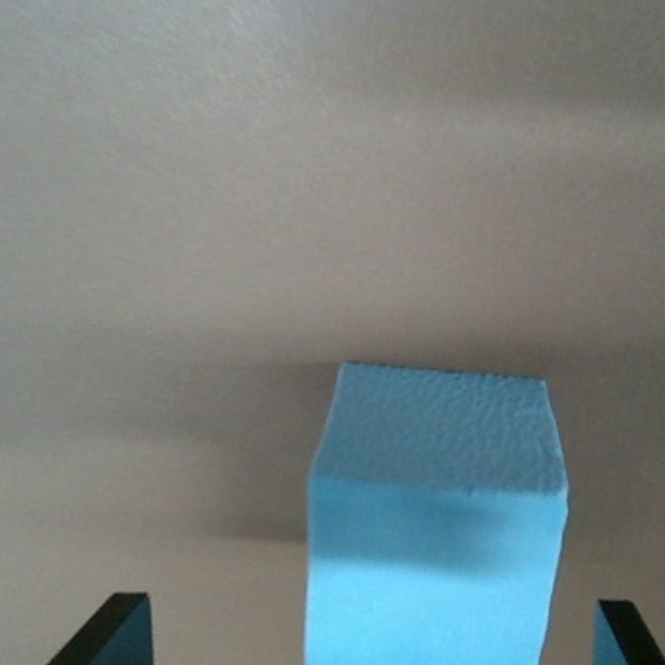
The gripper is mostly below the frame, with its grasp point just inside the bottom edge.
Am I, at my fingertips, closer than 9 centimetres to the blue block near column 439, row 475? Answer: yes
